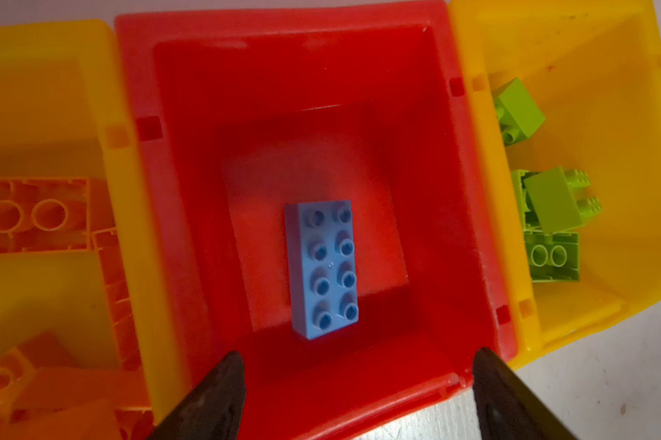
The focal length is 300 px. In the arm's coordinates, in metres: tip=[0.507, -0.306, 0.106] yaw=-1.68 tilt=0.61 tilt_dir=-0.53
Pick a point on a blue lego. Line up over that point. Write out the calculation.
Blue lego: pixel (320, 224)
Spot straight below the gripper: (321, 318)
Error right in the picture ≈ -0.001 m
Error up in the picture ≈ 0.044 m
Picture right, in the arm's axes = (cos(yaw), sin(yaw)) = (cos(-1.68), sin(-1.68)) = (-0.109, -0.994)
Picture up, in the arm's axes = (-sin(yaw), cos(yaw)) = (0.994, -0.109)
Move = error right × picture right + error up × picture up = -0.001 × (-0.109, -0.994) + 0.044 × (0.994, -0.109) = (0.044, -0.004) m
Target = tip + move = (0.507, -0.306) + (0.044, -0.004) = (0.551, -0.310) m
Length of the move = √(0.044² + (-0.004)²) = 0.044 m
Lined up already (within 0.02 m)? 0.044 ≥ 0.02, so no
